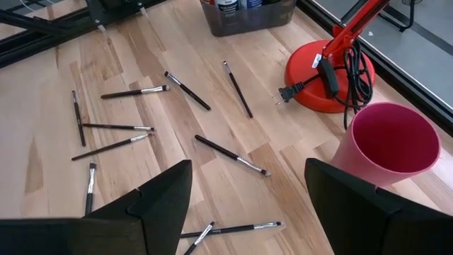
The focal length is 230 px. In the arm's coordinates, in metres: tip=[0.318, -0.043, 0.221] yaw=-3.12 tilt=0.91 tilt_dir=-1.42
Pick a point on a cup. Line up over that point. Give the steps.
Cup: at (389, 148)
Going straight down, the gripper lands at: (267, 229)
Error right in the image ≈ 0.148 m
Error up in the image ≈ 0.075 m
Image right, in the arm's axes = (cos(yaw), sin(yaw)) = (cos(-3.12), sin(-3.12)) = (-1.000, -0.022)
Image up, in the arm's axes = (-sin(yaw), cos(yaw)) = (0.022, -1.000)
Move = error right · image right + error up · image up = 0.148 · (-1.000, -0.022) + 0.075 · (0.022, -1.000) = (-0.146, -0.078) m
Goal = tip + move = (0.318, -0.043) + (-0.146, -0.078) = (0.172, -0.121) m
Distance to move = √((-0.146)² + (-0.078)²) = 0.166 m
Already lined up (within 0.02 m)? 0.166 ≥ 0.02, so no
